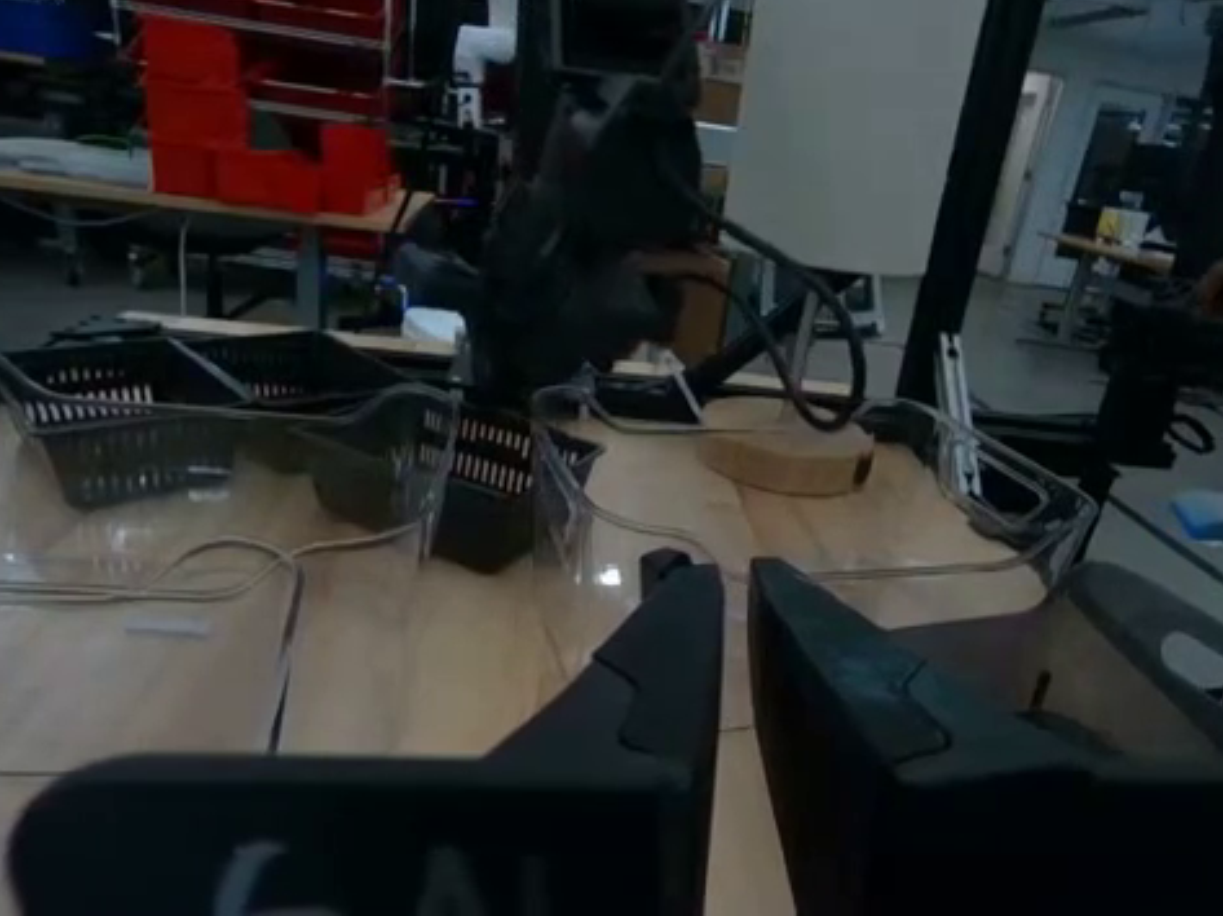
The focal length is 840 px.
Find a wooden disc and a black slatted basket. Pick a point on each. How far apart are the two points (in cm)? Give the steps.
Wooden disc: at (782, 459), depth ~ 63.8 cm
Black slatted basket: at (127, 451), depth ~ 52.3 cm
Difference in the image plane ~ 42.7 cm
Depth difference = 63.8 - 52.3 = 11.5 cm
Straight-line distance = sqrt(difference in the image plane**2 + depth difference**2) = sqrt(42.7**2 + 11.5**2) = 44.2 cm
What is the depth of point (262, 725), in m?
0.333
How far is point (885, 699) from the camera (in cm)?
6.8
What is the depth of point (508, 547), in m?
0.495
